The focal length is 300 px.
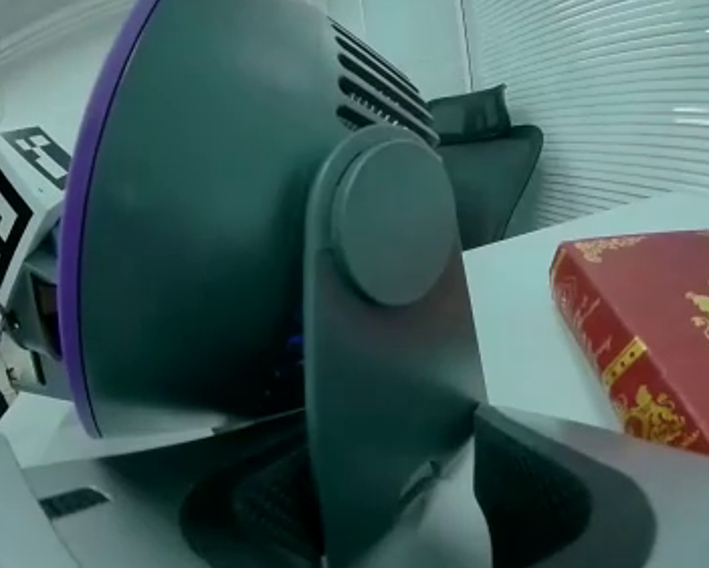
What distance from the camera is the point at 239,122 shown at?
66 millimetres

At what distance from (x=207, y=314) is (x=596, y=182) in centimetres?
82.6

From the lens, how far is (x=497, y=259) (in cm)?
29.3

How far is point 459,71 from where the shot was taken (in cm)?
94.3

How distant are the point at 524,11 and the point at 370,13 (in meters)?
1.422

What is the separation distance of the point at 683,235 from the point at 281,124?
0.860ft

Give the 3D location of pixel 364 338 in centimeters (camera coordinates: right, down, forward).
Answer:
(0.2, 1.4, 8.1)

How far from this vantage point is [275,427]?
3.34 inches

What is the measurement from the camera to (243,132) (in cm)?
6.7

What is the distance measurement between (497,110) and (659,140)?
43.1cm

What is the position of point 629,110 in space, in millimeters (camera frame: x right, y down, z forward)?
(563, -365, 419)

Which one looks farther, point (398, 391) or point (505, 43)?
point (505, 43)

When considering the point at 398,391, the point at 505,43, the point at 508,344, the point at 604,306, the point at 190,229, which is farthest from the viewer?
the point at 505,43

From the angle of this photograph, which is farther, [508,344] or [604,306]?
[508,344]

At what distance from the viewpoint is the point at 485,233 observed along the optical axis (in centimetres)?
73.1

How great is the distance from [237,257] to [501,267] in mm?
265

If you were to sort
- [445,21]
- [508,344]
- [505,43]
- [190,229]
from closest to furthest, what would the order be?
1. [190,229]
2. [508,344]
3. [505,43]
4. [445,21]

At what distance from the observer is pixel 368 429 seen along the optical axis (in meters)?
0.083

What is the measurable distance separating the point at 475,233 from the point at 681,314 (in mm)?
706

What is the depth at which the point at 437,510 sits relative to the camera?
105 mm

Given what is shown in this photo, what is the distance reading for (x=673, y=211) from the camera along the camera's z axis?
0.964 ft

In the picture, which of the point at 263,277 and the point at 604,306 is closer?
the point at 263,277

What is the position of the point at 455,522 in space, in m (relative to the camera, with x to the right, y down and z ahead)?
(0.034, 0.091, 0.096)
